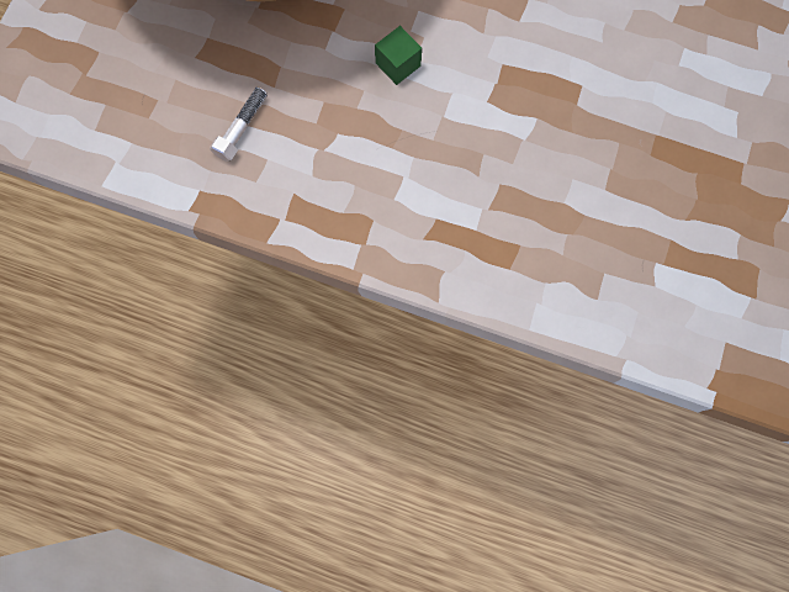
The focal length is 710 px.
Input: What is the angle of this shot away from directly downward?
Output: 13 deg
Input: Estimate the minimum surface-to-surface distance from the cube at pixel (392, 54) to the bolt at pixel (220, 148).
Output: 3 inches
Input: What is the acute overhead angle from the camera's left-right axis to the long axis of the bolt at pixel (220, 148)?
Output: 61 deg
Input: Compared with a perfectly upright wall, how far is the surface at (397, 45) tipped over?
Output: 90 deg
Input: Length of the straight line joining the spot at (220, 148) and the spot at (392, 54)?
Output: 5 inches
